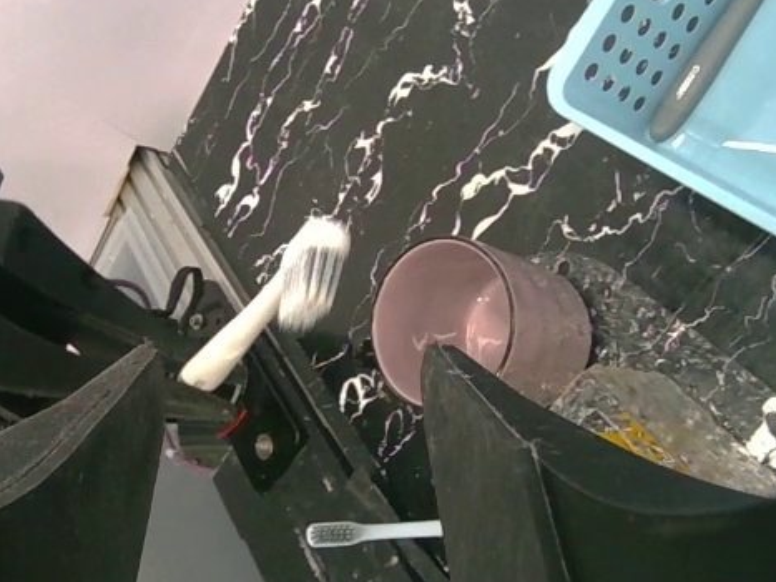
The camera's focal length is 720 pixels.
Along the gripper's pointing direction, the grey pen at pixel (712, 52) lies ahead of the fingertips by 227 mm.
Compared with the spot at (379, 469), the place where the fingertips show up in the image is higher.
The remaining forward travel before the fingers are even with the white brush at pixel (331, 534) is 26 mm.
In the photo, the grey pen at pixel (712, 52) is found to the right of the gripper.
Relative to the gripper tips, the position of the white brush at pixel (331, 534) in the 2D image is lower.
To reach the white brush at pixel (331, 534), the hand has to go right.
